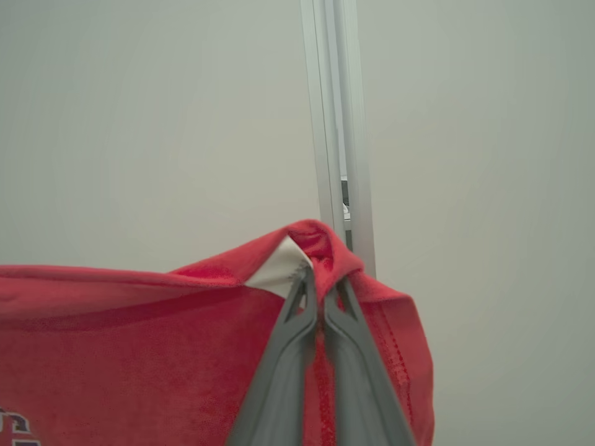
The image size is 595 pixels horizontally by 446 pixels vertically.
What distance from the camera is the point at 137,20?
460 mm

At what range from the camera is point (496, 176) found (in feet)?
1.302

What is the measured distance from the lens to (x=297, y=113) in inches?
17.35

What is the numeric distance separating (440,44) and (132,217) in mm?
506

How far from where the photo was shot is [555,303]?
373 millimetres

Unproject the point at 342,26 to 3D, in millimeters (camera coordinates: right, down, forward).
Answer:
(62, -269, 434)

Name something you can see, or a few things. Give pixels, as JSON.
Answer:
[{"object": "red-and-white soft fabric garment", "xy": [107, 334]}]

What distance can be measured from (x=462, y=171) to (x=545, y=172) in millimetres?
101

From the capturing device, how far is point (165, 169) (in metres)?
0.474

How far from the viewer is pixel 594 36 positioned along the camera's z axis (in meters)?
0.355

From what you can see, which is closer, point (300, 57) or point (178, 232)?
point (300, 57)

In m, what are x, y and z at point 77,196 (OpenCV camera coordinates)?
(-0.343, -0.041, 0.499)

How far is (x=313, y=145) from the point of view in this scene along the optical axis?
0.442m

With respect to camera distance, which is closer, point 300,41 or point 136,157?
point 300,41

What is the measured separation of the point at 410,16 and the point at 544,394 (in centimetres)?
54.7

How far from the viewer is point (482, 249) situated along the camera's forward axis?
1.324 ft

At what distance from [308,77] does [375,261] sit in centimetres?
27.8
